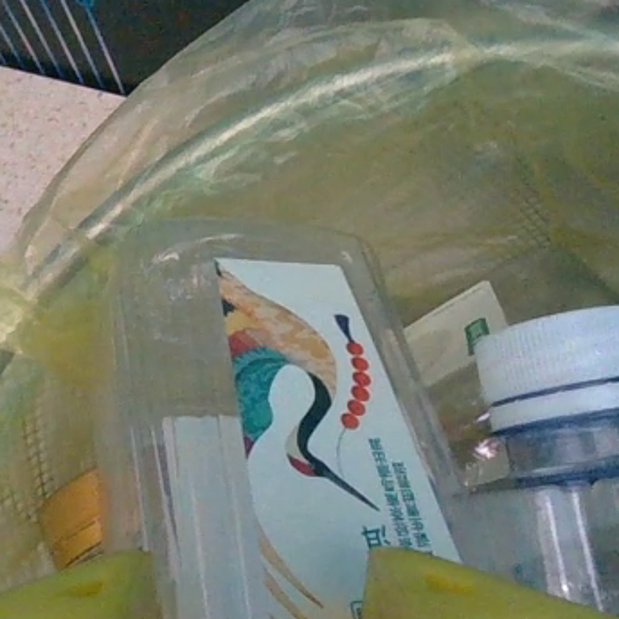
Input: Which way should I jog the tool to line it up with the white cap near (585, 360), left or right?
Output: right
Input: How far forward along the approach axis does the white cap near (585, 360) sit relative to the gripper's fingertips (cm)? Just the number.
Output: 3.6
